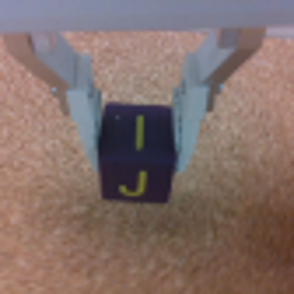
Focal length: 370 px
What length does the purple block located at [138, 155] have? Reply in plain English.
Roughly 2.1 inches at its longest.
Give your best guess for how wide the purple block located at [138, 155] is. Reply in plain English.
That'd be about 1.4 inches.
